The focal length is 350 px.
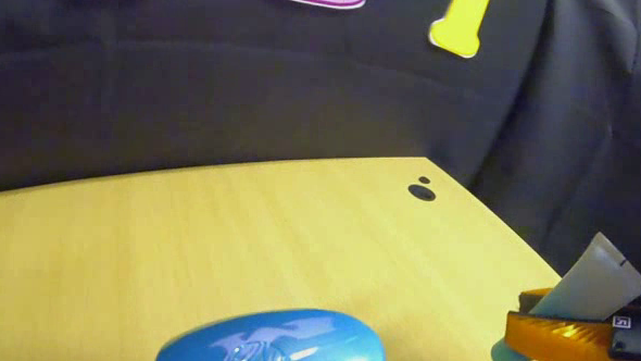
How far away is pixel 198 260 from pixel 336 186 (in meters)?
0.27

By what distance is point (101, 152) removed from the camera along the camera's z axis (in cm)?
42.0

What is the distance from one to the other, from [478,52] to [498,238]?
1.329 ft

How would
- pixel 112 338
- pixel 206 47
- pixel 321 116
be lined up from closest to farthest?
pixel 112 338 < pixel 206 47 < pixel 321 116

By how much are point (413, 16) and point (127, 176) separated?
52.0 centimetres

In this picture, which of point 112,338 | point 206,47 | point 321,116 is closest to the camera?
point 112,338

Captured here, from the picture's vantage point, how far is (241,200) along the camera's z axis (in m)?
0.49

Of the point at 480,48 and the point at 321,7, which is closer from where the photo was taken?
the point at 321,7

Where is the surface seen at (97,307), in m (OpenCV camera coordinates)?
(-0.228, 0.139, 0.285)

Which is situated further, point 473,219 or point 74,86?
point 473,219

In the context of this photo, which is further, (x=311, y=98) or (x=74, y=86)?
(x=311, y=98)

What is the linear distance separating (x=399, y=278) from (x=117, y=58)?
0.46 metres

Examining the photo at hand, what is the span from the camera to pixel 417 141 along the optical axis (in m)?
0.70

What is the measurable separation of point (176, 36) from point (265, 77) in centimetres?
14.2

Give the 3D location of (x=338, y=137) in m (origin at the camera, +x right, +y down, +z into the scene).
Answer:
(0.032, -0.086, 0.613)

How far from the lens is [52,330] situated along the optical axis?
0.789 ft

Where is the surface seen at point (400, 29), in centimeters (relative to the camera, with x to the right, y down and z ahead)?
(12.5, -26.6, 48.5)

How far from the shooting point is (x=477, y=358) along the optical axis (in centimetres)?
33.0

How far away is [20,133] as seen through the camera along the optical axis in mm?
323

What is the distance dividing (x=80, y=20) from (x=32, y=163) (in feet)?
0.78

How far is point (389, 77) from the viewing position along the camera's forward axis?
54.4 cm

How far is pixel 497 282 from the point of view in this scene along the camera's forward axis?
1.541ft

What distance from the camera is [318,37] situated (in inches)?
17.72
